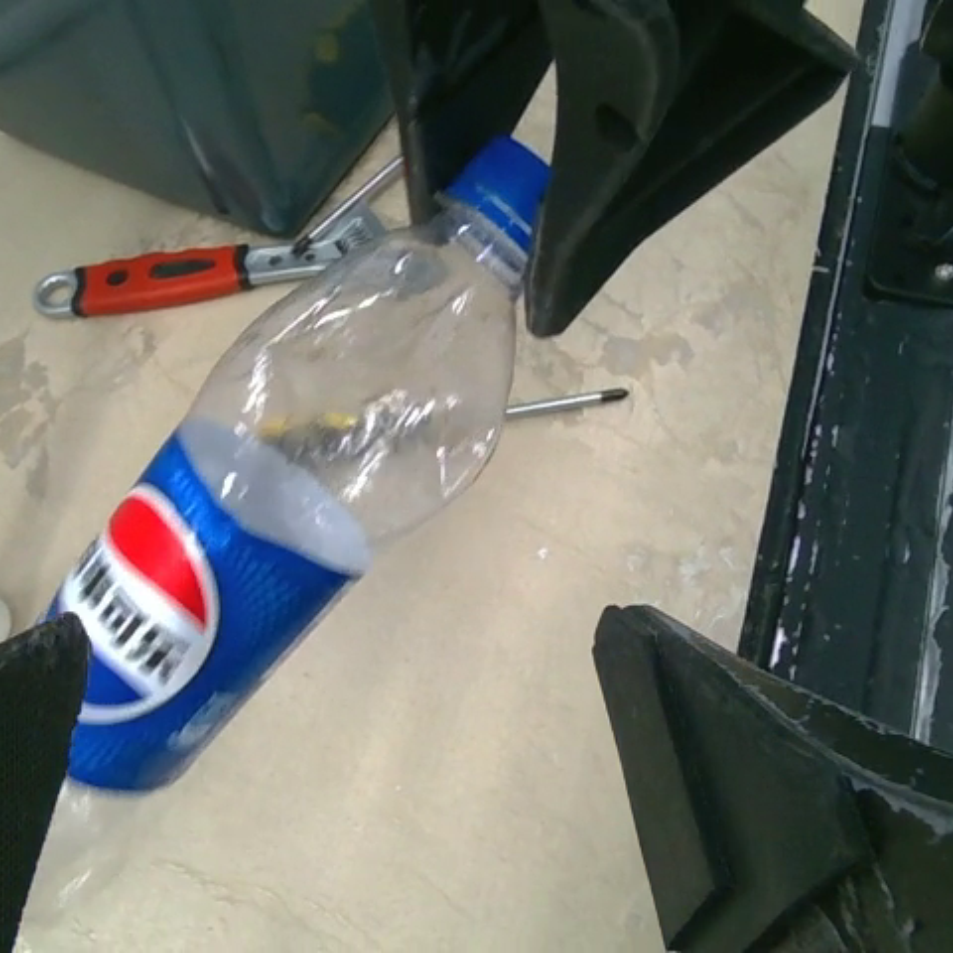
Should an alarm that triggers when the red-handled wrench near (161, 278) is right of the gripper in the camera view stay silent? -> Yes.
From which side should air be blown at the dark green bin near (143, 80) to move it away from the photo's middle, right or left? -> Right.
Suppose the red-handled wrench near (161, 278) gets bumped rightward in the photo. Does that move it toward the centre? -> Yes.
